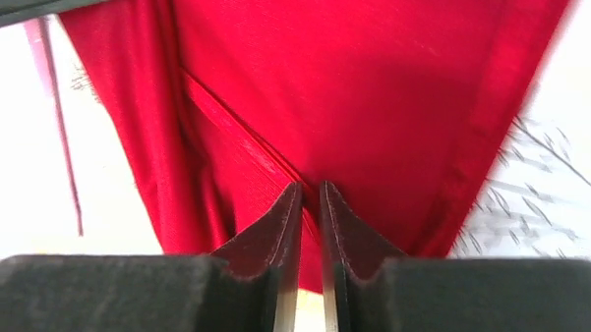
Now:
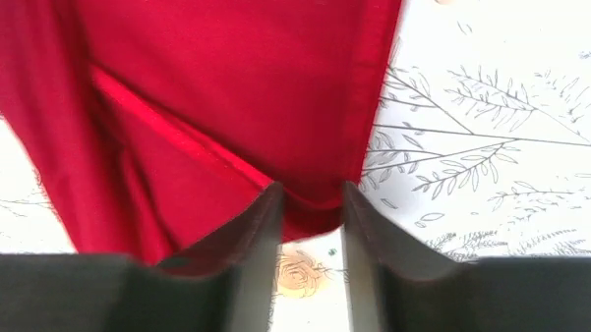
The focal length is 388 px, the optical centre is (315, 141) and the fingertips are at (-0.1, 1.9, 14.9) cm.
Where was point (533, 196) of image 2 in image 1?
out of view
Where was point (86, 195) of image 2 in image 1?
[169, 203]
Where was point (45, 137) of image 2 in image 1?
[141, 145]
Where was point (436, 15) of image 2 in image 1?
out of view
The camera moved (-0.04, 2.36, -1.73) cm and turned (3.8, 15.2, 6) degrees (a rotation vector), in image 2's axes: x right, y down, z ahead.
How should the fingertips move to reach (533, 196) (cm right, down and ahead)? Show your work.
Match in image 1: out of view, so can't triangulate
Depth ~ 14.8 cm
Right of the camera = (x - centre x) * depth / focal length = (533 - 315) * 14.8 / 388 = 8.3 cm
Down from the camera = (y - centre y) * depth / focal length = (196 - 141) * 14.8 / 388 = 2.1 cm
From the fingertips = (right, down, depth) - fingertips = (8.3, 2.1, 14.8) - (-0.1, 1.9, 14.9) = (8.4, 0.2, -0.1) cm
Between the fingers? no
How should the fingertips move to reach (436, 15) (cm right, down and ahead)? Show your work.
Match in image 1: out of view, so can't triangulate
Depth ~ 13.1 cm
Right of the camera = (x - centre x) * depth / focal length = (436 - 315) * 13.1 / 388 = 4.1 cm
Down from the camera = (y - centre y) * depth / focal length = (15 - 141) * 13.1 / 388 = -4.3 cm
From the fingertips = (right, down, depth) - fingertips = (4.1, -4.3, 13.1) - (-0.1, 1.9, 14.9) = (4.2, -6.2, -1.8) cm
Between the fingers? no
